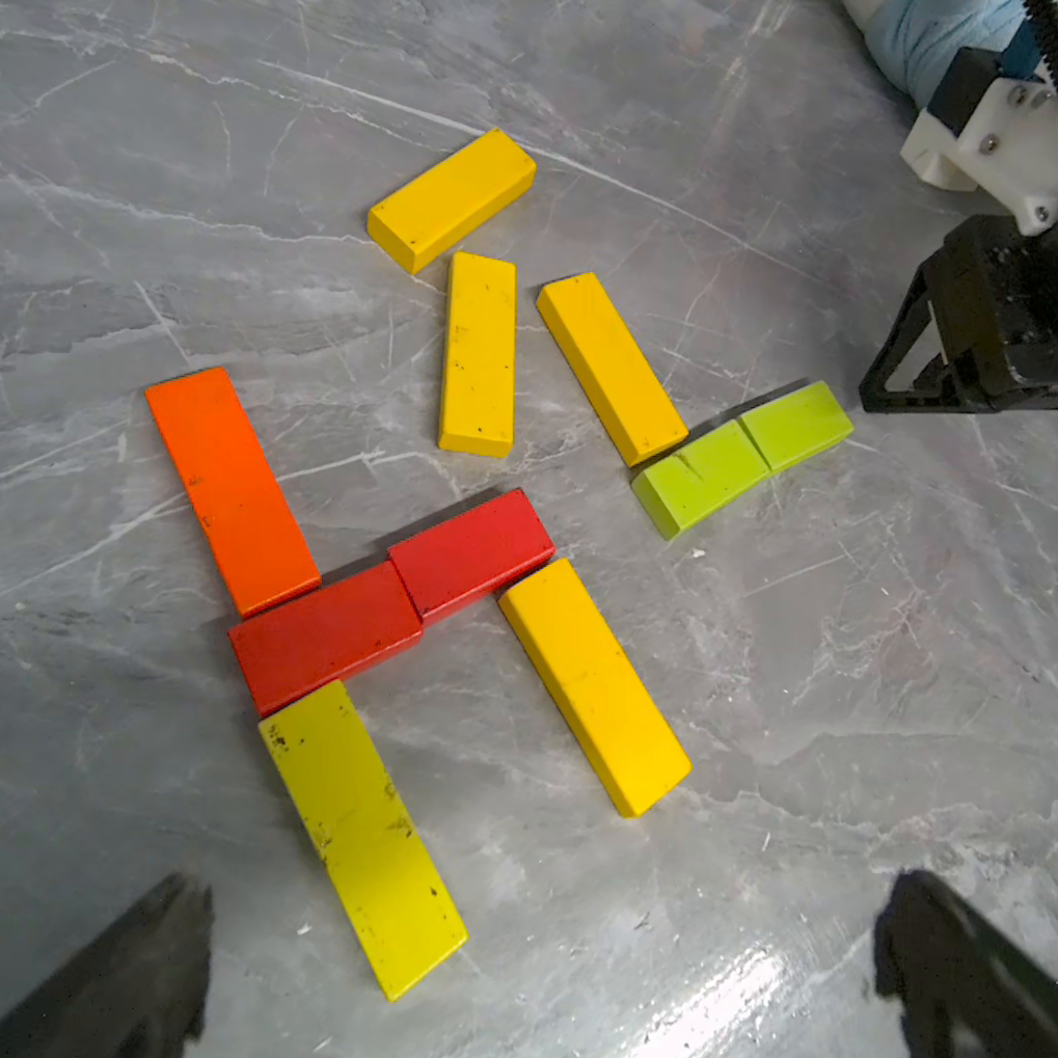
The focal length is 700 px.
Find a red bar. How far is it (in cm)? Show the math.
Location: (467, 557)
Endpoints: (406, 588), (540, 522)
Size in the image = √((540 − 406)² + (588 − 522)²) = 149 px
Real size ≈ 5.8 cm
Distance = focal length × real size / size in the image = 700 × 5.8 / 149 = 27.2 cm
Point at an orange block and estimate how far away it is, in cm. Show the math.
Location: (267, 566)
Endpoints: (182, 377), (282, 600)
Size in the image = √((282 − 182)² + (600 − 377)²) = 244 px
Real size ≈ 8.9 cm
Distance = focal length × real size / size in the image = 700 × 8.9 / 244 = 25.5 cm
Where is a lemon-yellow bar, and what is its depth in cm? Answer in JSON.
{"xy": [446, 202], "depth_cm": 33.1}
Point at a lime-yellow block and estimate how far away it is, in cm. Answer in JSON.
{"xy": [391, 890], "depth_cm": 21.9}
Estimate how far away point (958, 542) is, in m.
0.37
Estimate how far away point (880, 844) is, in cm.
29.0
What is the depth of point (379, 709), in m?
0.25
